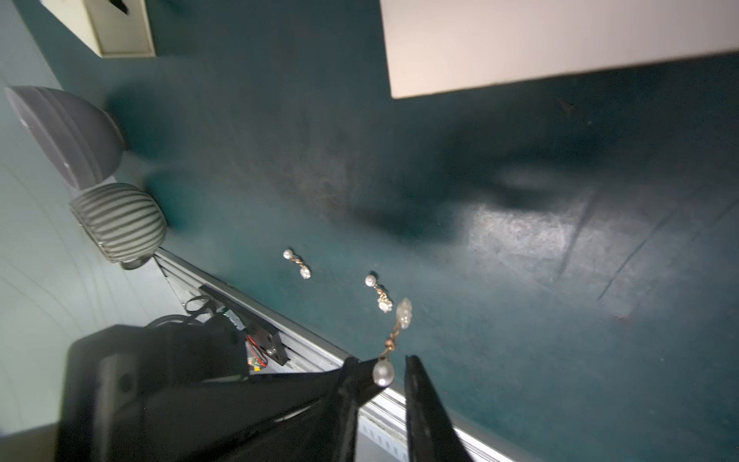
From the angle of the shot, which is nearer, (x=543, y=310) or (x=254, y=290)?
(x=543, y=310)

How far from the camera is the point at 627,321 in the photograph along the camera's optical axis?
0.112 m

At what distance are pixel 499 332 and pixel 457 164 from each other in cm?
9.5

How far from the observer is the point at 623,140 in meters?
0.089

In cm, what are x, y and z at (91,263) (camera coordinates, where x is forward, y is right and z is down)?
(46.9, -51.0, 6.0)

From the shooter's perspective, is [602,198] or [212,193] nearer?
[602,198]

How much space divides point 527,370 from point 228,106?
0.263 metres

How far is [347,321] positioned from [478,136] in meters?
0.183

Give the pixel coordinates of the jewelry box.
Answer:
[559, 40]

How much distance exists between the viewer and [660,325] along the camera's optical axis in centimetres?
10.6

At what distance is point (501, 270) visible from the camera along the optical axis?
133 mm

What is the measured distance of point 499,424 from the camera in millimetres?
184

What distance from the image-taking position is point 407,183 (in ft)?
0.465

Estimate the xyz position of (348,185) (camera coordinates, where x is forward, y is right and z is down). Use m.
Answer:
(0.165, -0.014, -0.025)

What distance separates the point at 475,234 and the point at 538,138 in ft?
0.162

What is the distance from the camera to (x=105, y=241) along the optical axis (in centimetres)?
33.1

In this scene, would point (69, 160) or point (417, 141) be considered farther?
point (69, 160)

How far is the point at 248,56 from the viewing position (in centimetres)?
16.5
